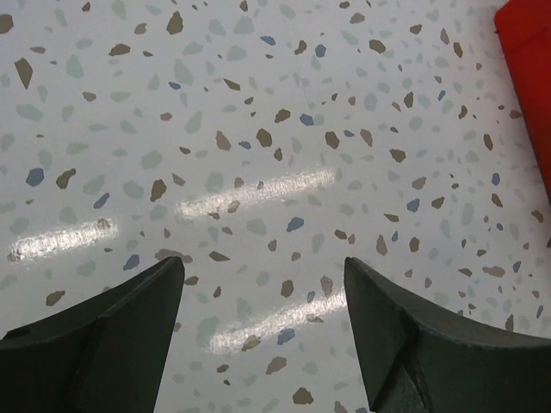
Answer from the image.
Input: What distance separates point <149, 59> from the camera? Reply in plain English.
Output: The camera is 30.7 centimeters from point <149, 59>.
Input: What is the distance between the camera and point <422, 343>? Reply in plain English.
Output: It's 7.1 centimeters away.
Input: Which is farther from the spot the photo was taken from, point <410, 181> or point <227, 224>? Reply in plain English.
Output: Looks like point <410, 181>.
Input: how far away is point <102, 67> from the camera in this shot
Reply in plain English.
Output: Maybe 29.6 centimeters.
Input: Find the distance between point <244, 45> and the camera. Reply in plain English.
Output: Close to 33.4 centimeters.
